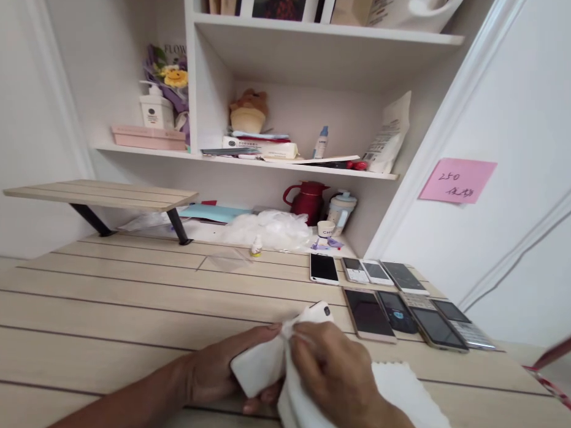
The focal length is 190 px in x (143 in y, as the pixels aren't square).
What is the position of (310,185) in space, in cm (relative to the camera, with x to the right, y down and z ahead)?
(10.4, -15.8, 80.9)

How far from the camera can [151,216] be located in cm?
69.0

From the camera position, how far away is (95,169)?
52.7cm

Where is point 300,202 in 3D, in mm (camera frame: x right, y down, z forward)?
(61, -65, 838)

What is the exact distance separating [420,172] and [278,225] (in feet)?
1.49

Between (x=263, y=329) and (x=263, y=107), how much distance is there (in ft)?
2.73

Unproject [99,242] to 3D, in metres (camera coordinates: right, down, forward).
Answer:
(-0.553, 0.113, 0.548)

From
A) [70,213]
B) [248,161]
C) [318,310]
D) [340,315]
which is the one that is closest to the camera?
[318,310]

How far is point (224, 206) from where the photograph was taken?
97.1 centimetres

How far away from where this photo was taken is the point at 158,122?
641 mm

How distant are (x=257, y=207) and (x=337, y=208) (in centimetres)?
37.8

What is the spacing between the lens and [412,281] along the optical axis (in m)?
0.54

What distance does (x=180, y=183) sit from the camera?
92.7 cm

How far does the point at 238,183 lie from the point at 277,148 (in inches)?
12.76

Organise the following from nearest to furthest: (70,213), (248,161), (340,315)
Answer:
(340,315) < (248,161) < (70,213)

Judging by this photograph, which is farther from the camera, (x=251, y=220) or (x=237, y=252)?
(x=251, y=220)

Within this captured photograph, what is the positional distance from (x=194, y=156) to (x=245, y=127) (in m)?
0.28

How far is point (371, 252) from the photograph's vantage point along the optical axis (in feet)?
2.08

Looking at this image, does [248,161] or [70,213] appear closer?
[248,161]

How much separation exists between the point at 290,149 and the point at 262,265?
51.2cm

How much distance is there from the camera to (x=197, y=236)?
2.150 feet

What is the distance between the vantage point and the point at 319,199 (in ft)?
2.71
